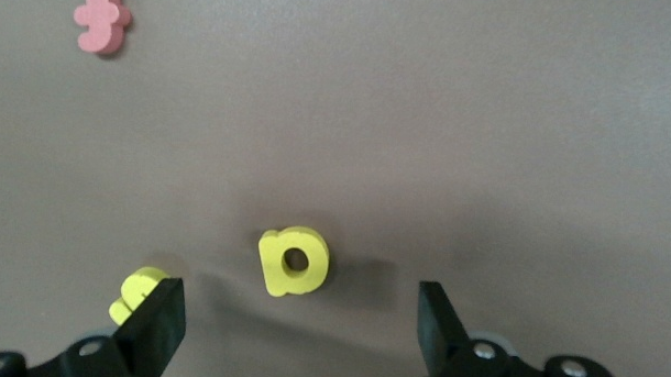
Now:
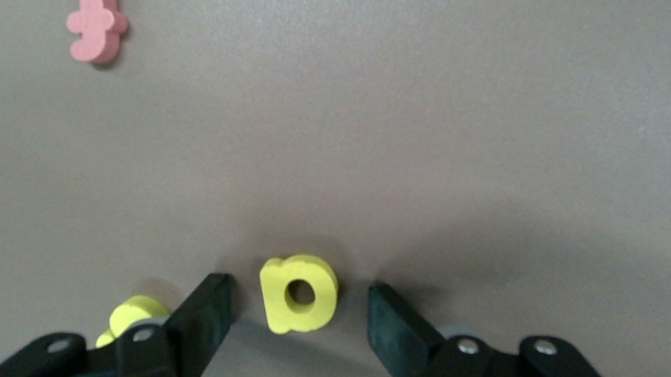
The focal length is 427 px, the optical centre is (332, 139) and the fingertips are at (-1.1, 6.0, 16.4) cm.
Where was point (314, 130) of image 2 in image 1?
[305, 113]
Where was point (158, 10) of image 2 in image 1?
[160, 4]
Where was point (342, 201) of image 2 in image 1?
[333, 178]
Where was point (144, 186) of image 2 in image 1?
[149, 167]
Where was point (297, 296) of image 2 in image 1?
[292, 262]
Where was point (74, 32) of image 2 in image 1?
[81, 24]
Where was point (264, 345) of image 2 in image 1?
[264, 308]
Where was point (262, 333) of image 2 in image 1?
[261, 296]
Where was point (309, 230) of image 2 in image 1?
[303, 204]
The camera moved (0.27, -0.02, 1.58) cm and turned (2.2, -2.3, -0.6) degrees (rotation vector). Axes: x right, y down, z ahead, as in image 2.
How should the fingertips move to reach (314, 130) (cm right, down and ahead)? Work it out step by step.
Same point in image 1: (305, 113)
Lens distortion: small
With the camera's turn undone = (305, 113) rotated by (-2.2, 2.3, 0.6) degrees = (322, 129)
Disparity in x = 322 - 314 = 8 px, too small to triangulate
Depth by eye ≈ 14.5 cm
Right of the camera = (x - centre x) × depth / focal length = (314 - 332) × 14.5 / 427 = -0.6 cm
Down from the camera = (y - centre y) × depth / focal length = (130 - 139) × 14.5 / 427 = -0.3 cm
Offset = (right, down, depth) - fingertips = (-0.6, -0.3, 14.5) - (-1.1, 6.0, 16.4) = (0.5, -6.3, -1.9) cm
Would closing now pinch that exact spot? no
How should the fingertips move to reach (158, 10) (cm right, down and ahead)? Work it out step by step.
Same point in image 1: (160, 4)
Lens distortion: small
With the camera's turn undone = (160, 4) rotated by (-2.2, 2.3, 0.6) degrees = (183, 22)
Disparity in x = 183 - 158 = 25 px
Pixels from centre = 183 - 332 = -149 px
Depth = (focal length × move right - pixels from centre × move ahead) / disparity = (427 × 0.27 - (-149) × 1.58) / 25 = (115.29 - (-235.42)) / 25 = 350.71 / 25 = 14.0 cm
Right of the camera = (x - centre x) × depth / focal length = (158 - 332) × 14.0 / 427 = -5.7 cm
Down from the camera = (y - centre y) × depth / focal length = (10 - 139) × 14.0 / 427 = -4.2 cm
Offset = (right, down, depth) - fingertips = (-5.7, -4.2, 14.0) - (-1.1, 6.0, 16.4) = (-4.6, -10.2, -2.4) cm
Would closing now pinch that exact spot? no
